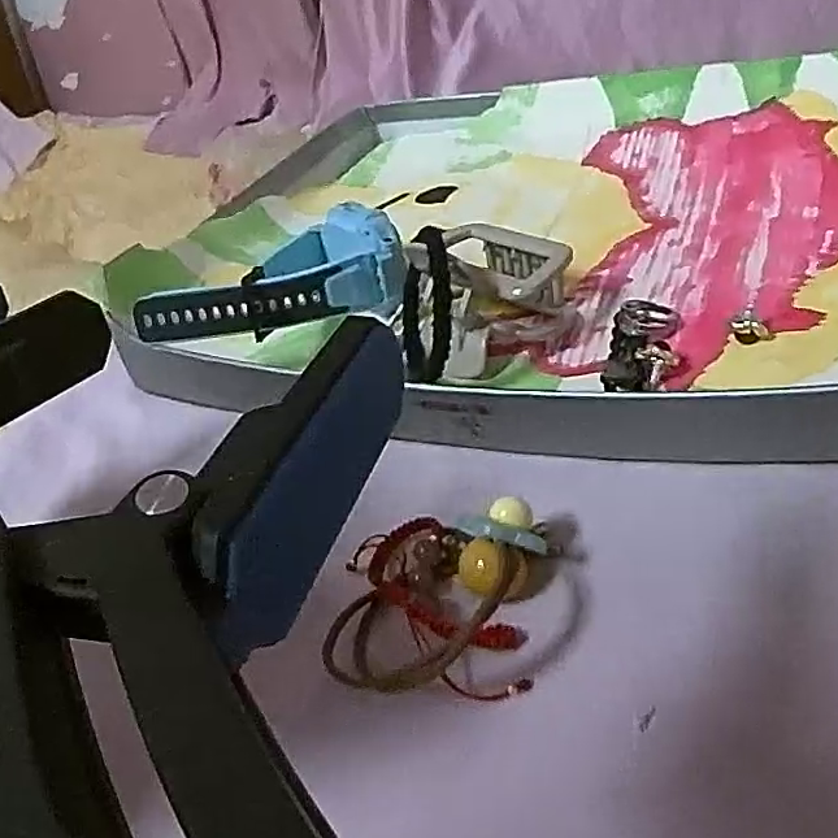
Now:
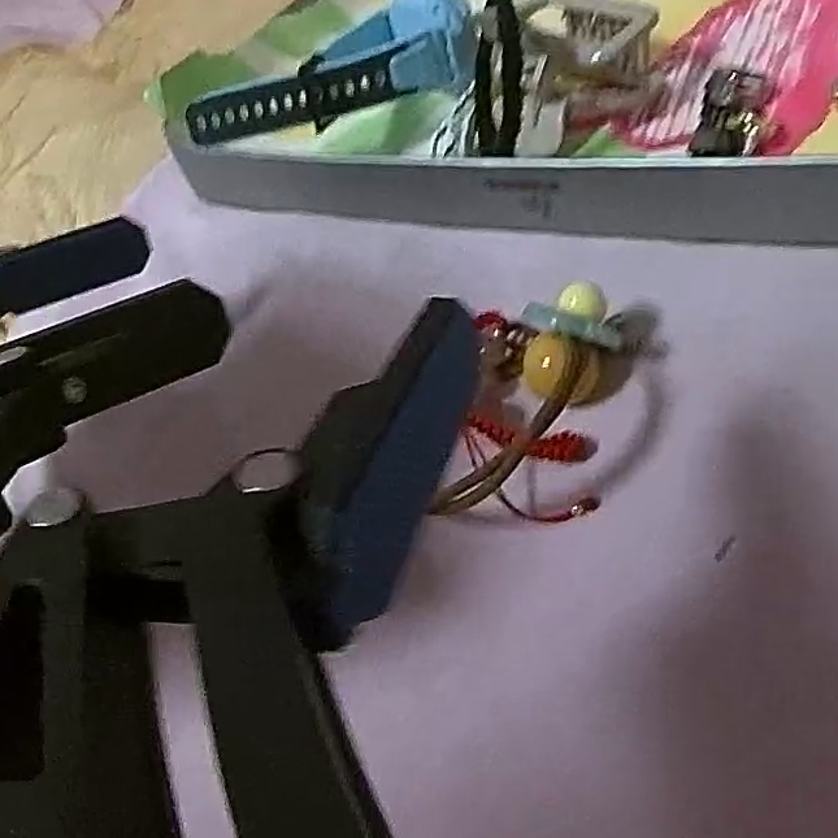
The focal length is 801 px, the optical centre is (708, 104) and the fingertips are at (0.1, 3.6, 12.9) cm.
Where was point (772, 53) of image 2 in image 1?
[675, 287]
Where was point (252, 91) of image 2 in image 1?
[197, 297]
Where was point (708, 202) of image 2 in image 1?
[620, 427]
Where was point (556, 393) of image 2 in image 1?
[492, 592]
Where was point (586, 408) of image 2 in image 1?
[516, 603]
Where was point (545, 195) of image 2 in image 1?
[473, 416]
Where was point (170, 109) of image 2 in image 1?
[116, 302]
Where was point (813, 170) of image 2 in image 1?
[714, 401]
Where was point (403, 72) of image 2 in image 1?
[336, 291]
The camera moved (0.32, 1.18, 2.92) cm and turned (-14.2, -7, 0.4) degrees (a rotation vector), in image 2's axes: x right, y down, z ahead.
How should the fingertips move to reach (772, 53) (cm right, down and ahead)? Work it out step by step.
Match in image 1: (675, 287)
Lens distortion: too large to triangulate
Depth by eye ≈ 28.3 cm
Right of the camera = (x − centre x) × depth ÷ focal length = (772 − 708) × 28.3 ÷ 801 = 2.3 cm
Down from the camera = (y − centre y) × depth ÷ focal length = (53 − 104) × 28.3 ÷ 801 = -1.8 cm
Offset = (right, down, depth) − fingertips = (2.3, -1.8, 28.3) − (0.1, 3.6, 12.9) = (2.2, -5.4, 15.4) cm
Between the fingers? no
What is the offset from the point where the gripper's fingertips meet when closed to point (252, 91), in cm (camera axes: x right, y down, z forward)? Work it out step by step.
Match in image 1: (197, 297)
Lens distortion: too large to triangulate
Depth by eye ≈ 24.3 cm
Right of the camera ≈ -15.6 cm
Down from the camera ≈ -0.4 cm
Offset = (right, down, depth) − fingertips = (-15.6, -0.4, 24.3) − (0.1, 3.6, 12.9) = (-15.7, -4.0, 11.4) cm
Between the fingers? no
